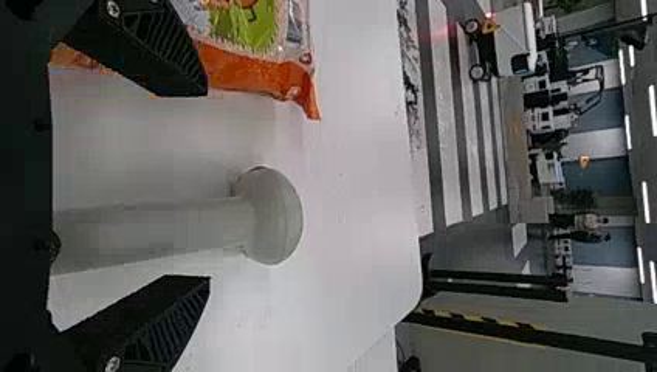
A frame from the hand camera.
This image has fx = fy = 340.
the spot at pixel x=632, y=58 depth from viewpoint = 9.58 m
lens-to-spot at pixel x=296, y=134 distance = 0.34 m
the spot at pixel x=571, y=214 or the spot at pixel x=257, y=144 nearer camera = The spot at pixel x=257, y=144
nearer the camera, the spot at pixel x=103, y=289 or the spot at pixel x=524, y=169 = The spot at pixel x=103, y=289
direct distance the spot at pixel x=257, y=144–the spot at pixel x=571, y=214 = 14.84 m
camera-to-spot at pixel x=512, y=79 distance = 6.69 m
